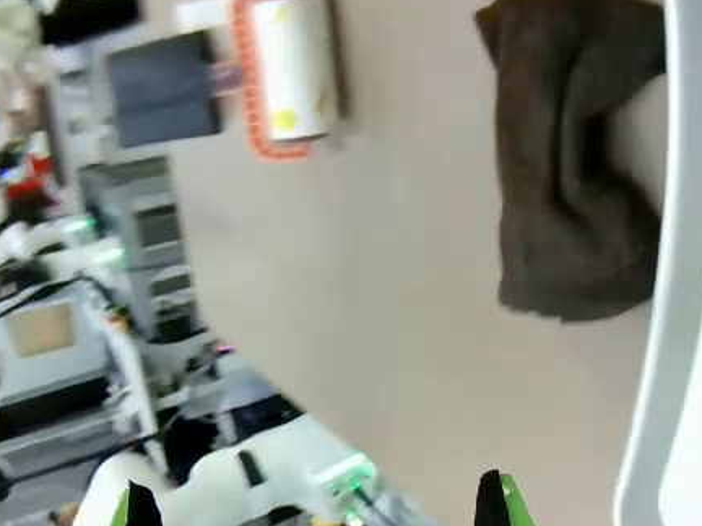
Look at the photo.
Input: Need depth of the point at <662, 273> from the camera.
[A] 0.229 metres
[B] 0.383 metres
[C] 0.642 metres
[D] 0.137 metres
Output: [A]
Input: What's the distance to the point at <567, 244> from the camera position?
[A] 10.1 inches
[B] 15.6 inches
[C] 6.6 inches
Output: [A]
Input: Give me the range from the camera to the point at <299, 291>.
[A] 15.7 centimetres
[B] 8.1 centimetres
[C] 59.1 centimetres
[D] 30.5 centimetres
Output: [C]
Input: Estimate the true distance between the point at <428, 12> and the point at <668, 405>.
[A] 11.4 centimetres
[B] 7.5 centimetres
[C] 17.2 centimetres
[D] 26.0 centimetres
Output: [D]
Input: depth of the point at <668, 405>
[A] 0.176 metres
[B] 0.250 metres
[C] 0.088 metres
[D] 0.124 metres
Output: [B]
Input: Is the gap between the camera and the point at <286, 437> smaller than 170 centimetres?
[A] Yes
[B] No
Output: [A]
